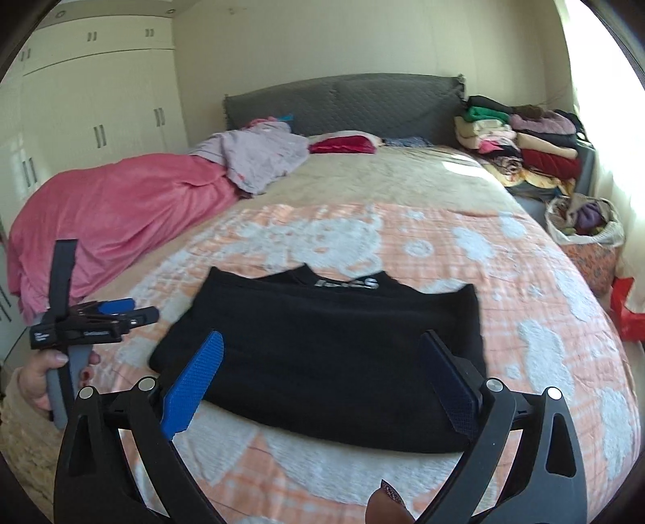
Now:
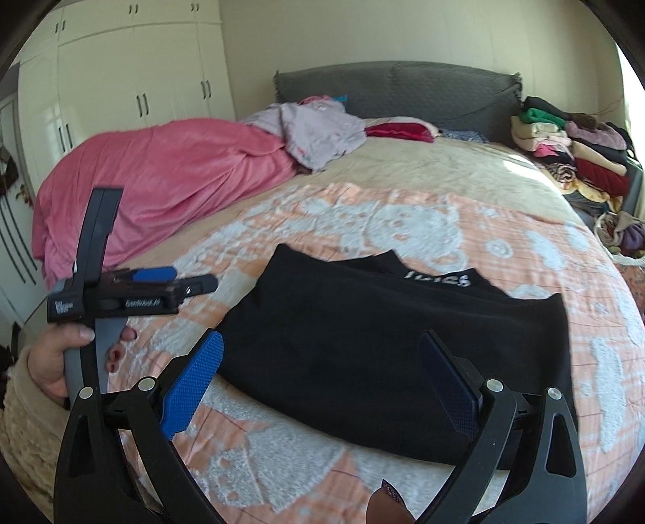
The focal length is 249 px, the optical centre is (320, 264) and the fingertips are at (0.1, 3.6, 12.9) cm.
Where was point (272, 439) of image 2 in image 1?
[205, 424]
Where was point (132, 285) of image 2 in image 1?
[90, 318]
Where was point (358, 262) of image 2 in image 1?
[276, 277]
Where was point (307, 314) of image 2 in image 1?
[229, 323]
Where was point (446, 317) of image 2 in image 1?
[346, 316]
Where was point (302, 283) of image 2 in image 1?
[227, 299]
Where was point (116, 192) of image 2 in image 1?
[73, 243]
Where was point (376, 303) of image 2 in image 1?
[284, 310]
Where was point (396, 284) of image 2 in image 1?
[304, 293]
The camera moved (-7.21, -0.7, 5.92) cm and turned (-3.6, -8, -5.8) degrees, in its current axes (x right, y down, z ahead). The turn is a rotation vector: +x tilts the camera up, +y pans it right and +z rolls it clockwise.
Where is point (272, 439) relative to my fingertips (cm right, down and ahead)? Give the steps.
Same point in image 1: (205, 424)
Lens distortion: too large to triangulate
Depth by eye ≈ 18.3 cm
Right of the camera ≈ -4.4 cm
Down from the camera ≈ 16.0 cm
Offset = (right, down, depth) - fingertips = (-4.4, 16.0, 18.3) - (0.1, 3.6, 12.9) = (-4.5, 12.4, 5.4) cm
Between the fingers? no
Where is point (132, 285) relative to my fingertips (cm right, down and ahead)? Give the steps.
Same point in image 1: (90, 318)
Lens distortion: too large to triangulate
Depth by eye ≈ 15.1 cm
Right of the camera ≈ -14.6 cm
Down from the camera ≈ 1.6 cm
Offset = (right, down, depth) - fingertips = (-14.6, 1.6, 15.1) - (0.1, 3.6, 12.9) = (-14.7, -2.0, 2.2) cm
Between the fingers? no
